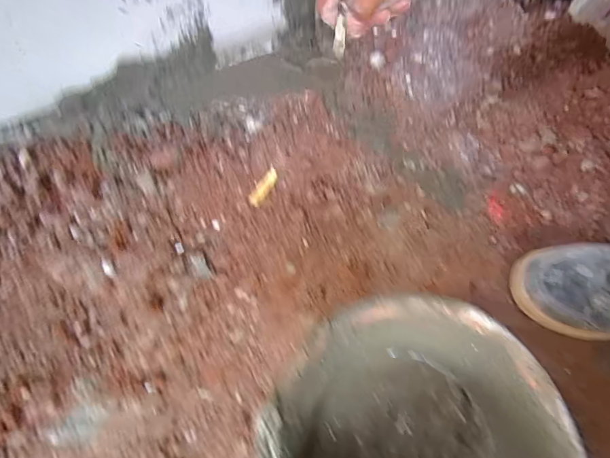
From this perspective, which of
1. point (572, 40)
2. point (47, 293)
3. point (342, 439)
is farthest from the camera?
point (572, 40)

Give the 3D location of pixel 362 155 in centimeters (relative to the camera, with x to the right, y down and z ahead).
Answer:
(8.3, -10.5, 57.0)

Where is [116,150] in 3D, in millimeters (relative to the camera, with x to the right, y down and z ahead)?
(-275, -114, 576)

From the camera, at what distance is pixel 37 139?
0.565 meters

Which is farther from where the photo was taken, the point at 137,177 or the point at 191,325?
the point at 137,177

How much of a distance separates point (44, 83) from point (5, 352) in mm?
334

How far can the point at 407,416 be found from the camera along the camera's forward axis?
1.275ft

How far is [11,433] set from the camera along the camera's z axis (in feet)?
1.433

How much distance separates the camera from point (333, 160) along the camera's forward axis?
1.874 feet

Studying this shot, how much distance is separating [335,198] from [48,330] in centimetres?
41.0

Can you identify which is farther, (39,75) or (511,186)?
(511,186)

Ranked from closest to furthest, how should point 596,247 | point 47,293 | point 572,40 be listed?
point 596,247
point 47,293
point 572,40

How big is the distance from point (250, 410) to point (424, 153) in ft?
1.377

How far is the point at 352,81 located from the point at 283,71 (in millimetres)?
253

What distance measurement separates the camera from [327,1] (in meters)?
0.345

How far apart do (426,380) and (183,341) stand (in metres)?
0.295

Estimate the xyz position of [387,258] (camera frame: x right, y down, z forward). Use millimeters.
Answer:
(109, 39, 524)

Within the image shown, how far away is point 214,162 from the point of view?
1.865ft

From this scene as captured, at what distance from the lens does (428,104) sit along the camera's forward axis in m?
0.599

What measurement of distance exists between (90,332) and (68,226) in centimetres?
15.6

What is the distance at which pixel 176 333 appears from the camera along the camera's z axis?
50.2 centimetres

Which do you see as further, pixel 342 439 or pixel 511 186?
pixel 511 186

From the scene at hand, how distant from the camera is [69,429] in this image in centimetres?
44.8
